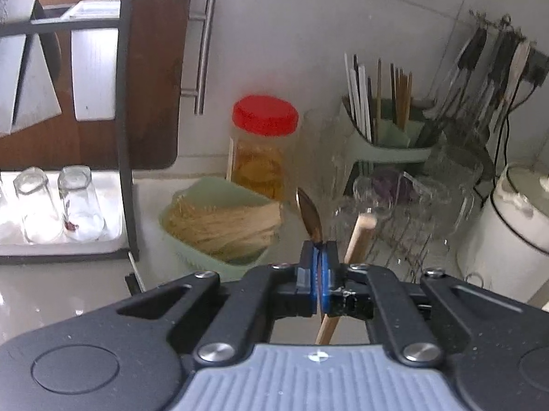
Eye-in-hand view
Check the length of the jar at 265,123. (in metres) 0.140 metres
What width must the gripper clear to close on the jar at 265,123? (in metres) 0.083 metres
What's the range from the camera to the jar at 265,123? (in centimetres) 45.6 centimetres
